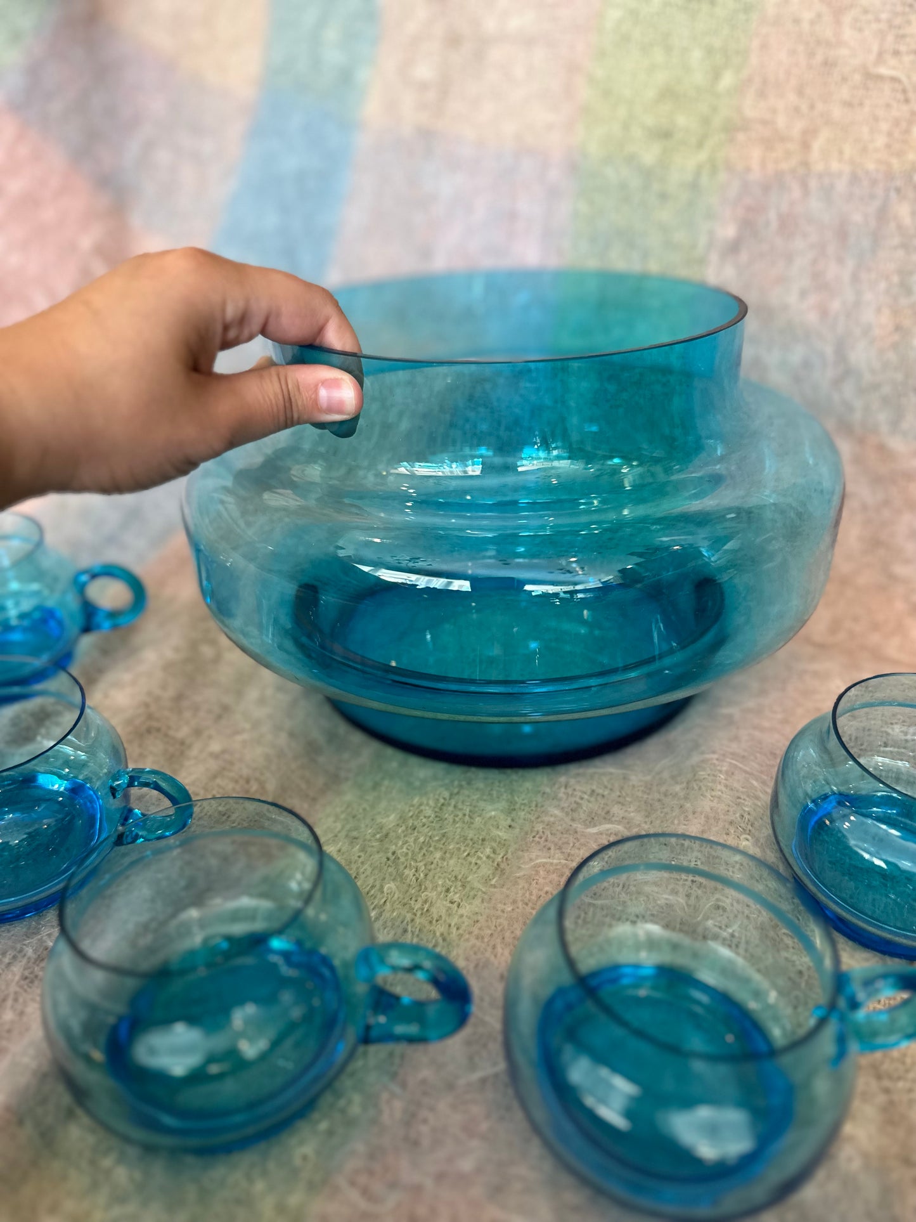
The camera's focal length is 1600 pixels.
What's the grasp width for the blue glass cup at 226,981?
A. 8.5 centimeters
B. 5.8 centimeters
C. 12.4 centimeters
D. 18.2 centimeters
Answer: A
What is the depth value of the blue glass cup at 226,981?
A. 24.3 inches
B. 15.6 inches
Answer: B
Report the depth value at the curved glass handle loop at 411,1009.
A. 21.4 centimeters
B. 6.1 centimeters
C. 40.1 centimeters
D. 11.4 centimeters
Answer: C
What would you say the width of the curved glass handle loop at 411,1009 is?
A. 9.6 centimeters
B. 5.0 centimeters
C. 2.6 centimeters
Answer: C
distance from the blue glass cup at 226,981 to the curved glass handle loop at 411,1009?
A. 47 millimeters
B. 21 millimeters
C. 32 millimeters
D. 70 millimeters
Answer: A
